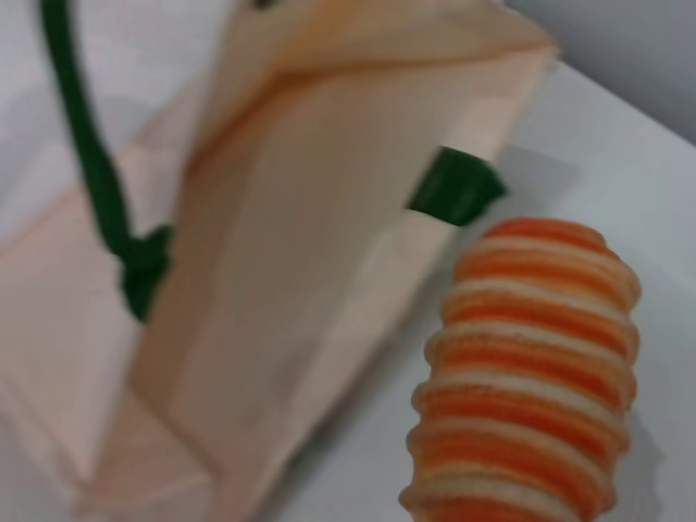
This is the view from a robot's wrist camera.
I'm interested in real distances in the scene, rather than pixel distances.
Operator: What's the spatial distance between point (2,50) and point (600,83)?
Robot: 464 millimeters
Operator: The handbag at (306,240) farther than point (396,505) by?
Robot: 64 millimeters
Operator: How far into the scene is point (600,83), counting from the camera?
Robot: 463 millimeters
Operator: Camera distance of point (2,50)?
Robot: 536 millimeters
Operator: More than 150 millimeters between the camera and point (679,383)?
Robot: yes
Operator: What's the range from the camera to point (513,185)?
Robot: 392 millimeters
